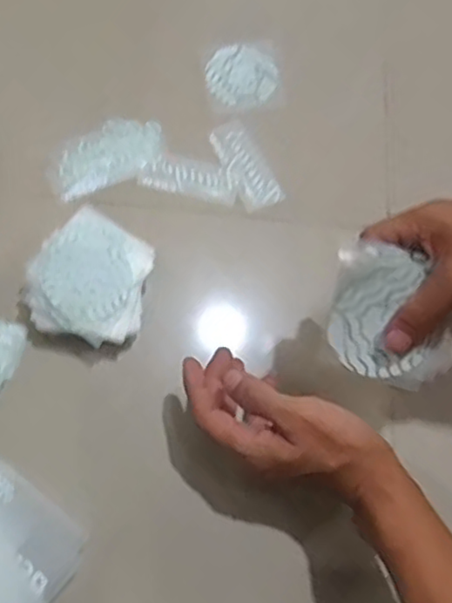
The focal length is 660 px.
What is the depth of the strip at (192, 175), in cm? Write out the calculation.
Endpoints: (139, 174), (236, 195)
True size ≈ 8.8 cm
Size in pixels = √((236 - 139)² + (195 - 174)²) = 99 px
Distance from the camera = focal length × true size / size in pixels = 660 × 8.8 / 99 = 58.7 cm
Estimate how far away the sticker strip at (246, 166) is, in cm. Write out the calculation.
Endpoints: (222, 124), (266, 207)
True size ≈ 8.5 cm
Size in pixels = √((266 - 222)² + (207 - 124)²) = 94 px
Distance from the camera = focal length × true size / size in pixels = 660 × 8.5 / 94 = 59.7 cm
